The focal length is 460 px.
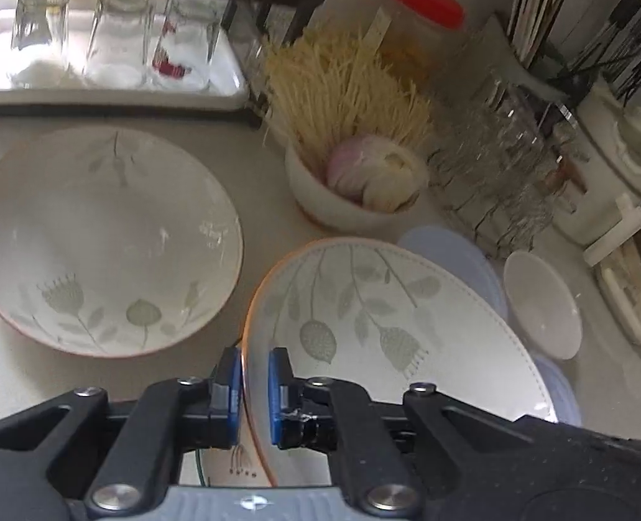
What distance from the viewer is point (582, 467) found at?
0.064 m

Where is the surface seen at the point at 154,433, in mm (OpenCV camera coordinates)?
(-29, 31, 76)

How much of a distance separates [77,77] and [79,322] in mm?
248

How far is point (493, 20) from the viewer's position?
0.552 m

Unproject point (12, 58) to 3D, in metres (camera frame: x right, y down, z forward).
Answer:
(-0.280, -0.191, 0.337)

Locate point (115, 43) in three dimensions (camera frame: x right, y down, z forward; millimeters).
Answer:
(-187, -205, 377)

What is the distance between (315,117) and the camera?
1.126ft

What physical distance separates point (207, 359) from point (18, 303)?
4.98 inches

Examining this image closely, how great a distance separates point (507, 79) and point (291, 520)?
0.621m

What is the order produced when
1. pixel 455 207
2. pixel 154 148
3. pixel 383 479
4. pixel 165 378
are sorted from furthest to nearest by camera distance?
pixel 455 207, pixel 154 148, pixel 165 378, pixel 383 479

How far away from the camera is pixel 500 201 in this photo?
18.17 inches

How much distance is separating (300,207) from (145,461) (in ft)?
1.156

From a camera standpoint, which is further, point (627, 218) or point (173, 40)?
point (627, 218)

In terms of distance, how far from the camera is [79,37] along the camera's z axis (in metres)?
0.360

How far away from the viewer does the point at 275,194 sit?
1.332ft

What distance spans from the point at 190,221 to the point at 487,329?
217mm

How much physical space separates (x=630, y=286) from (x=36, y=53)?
31.69 inches

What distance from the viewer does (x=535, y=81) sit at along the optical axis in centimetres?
55.0

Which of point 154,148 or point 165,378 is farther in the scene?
point 154,148

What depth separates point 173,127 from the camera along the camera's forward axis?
0.397 meters

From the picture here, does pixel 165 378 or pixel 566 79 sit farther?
pixel 566 79

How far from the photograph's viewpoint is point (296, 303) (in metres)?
0.211

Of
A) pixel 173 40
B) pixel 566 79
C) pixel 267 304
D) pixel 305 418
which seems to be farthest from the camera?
pixel 566 79
